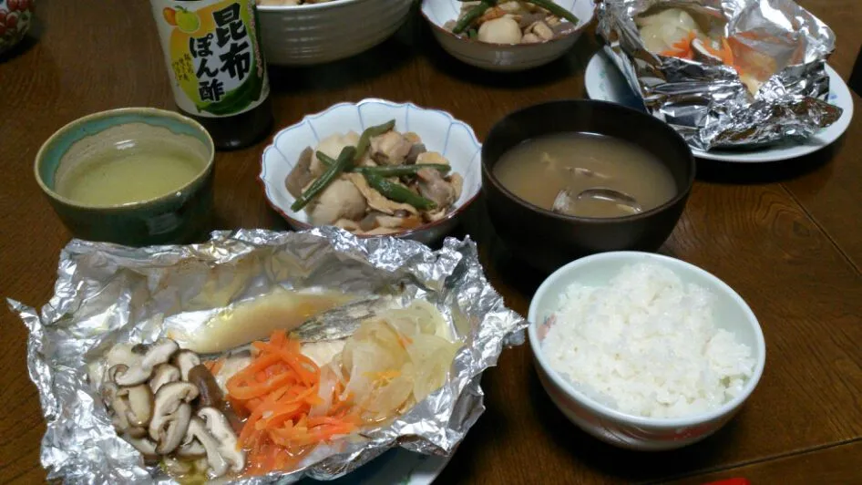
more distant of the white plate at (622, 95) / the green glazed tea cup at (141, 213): The white plate.
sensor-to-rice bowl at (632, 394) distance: 0.488 m.
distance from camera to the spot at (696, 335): 0.511 m.
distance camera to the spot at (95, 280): 0.540 m.
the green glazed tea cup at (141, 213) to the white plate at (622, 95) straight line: 0.384 m.
